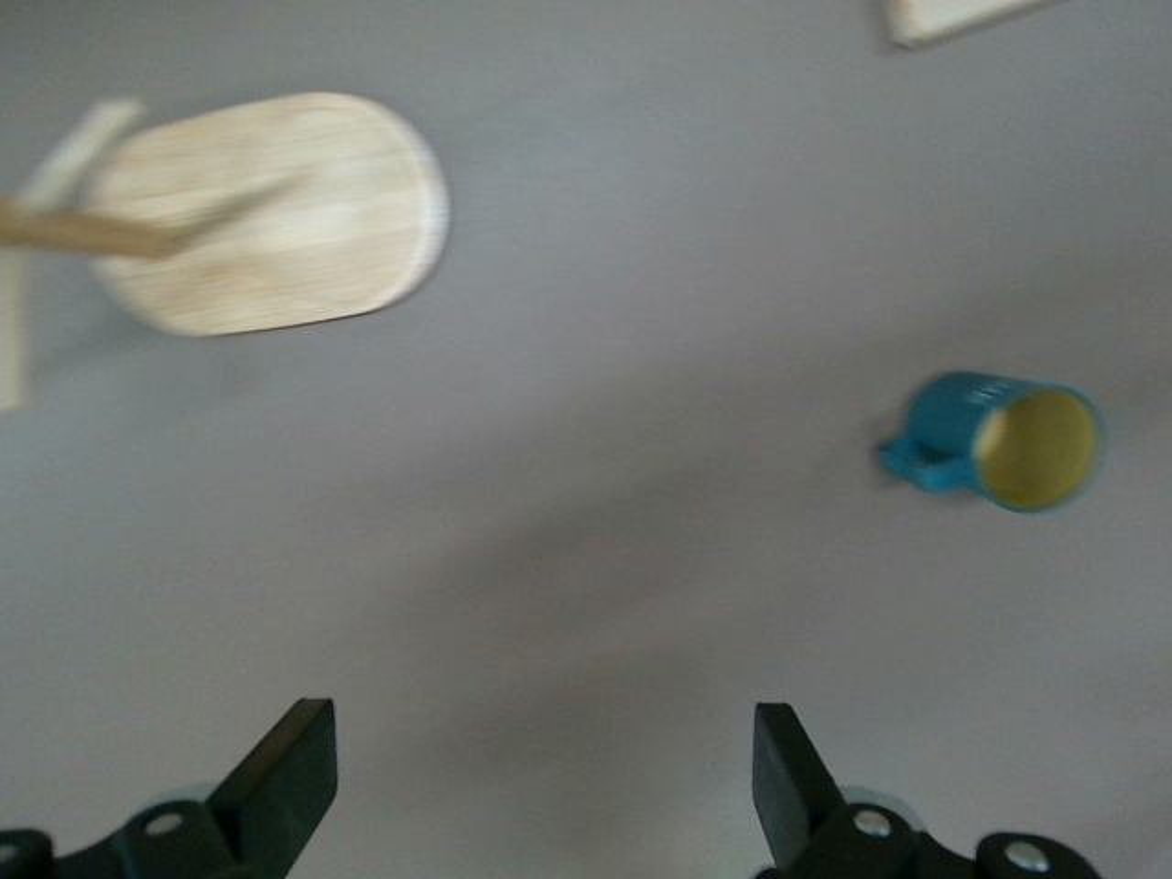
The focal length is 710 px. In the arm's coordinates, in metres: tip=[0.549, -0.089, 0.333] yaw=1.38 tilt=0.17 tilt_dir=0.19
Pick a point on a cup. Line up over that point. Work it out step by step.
Cup: at (945, 449)
Where the gripper would land: (545, 418)
Error right in the picture ≈ 0.259 m
Error up in the picture ≈ -0.016 m
Picture right, in the arm's axes = (cos(yaw), sin(yaw)) = (cos(1.38), sin(1.38)) = (0.190, 0.982)
Picture up, in the arm's axes = (-sin(yaw), cos(yaw)) = (-0.982, 0.190)
Move = error right × picture right + error up × picture up = 0.259 × (0.190, 0.982) + (-0.016) × (-0.982, 0.190) = (0.065, 0.251) m
New position = tip + move = (0.549, -0.089) + (0.065, 0.251) = (0.614, 0.162) m
Distance to move = √(0.065² + 0.251²) = 0.259 m
Lined up before the move (within 0.02 m)? 0.259 ≥ 0.02, so no
